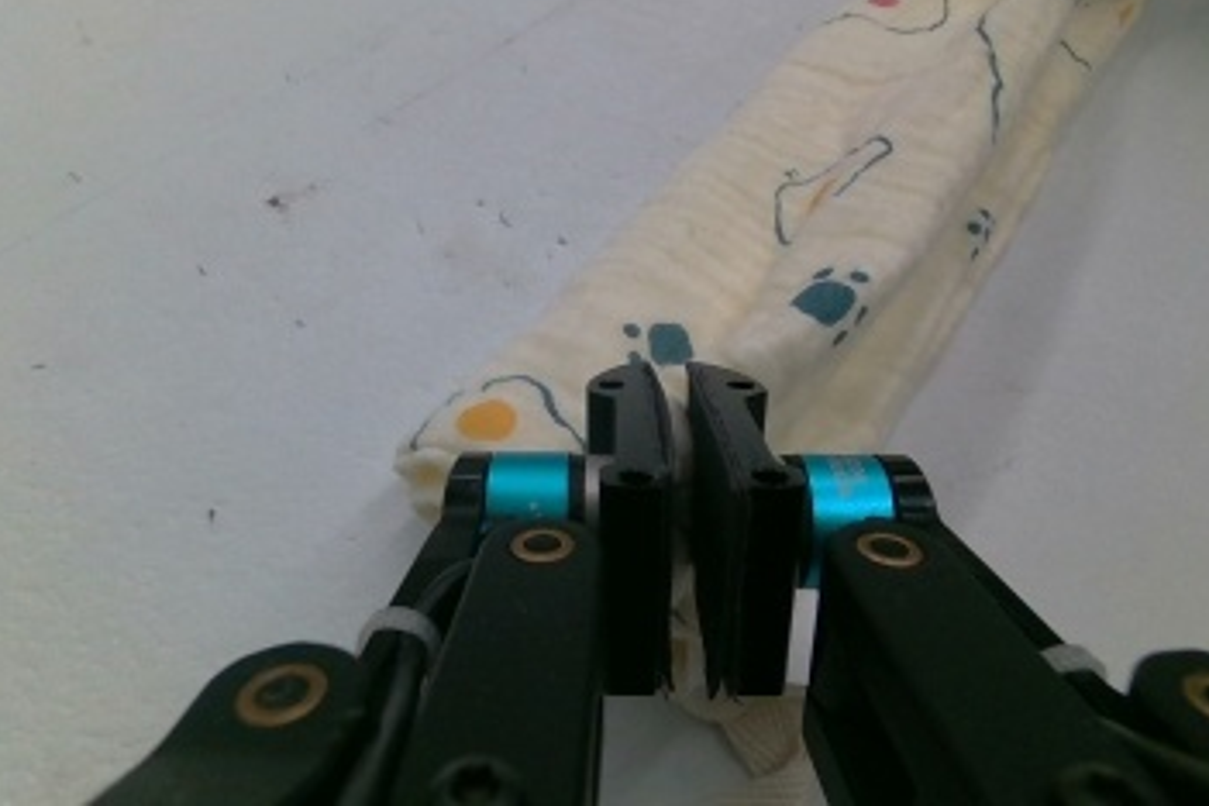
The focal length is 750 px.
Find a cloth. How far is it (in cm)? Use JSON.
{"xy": [811, 249], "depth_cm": 14.7}
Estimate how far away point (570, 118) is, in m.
0.22
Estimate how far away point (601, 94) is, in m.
0.23
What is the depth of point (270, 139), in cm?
21.0
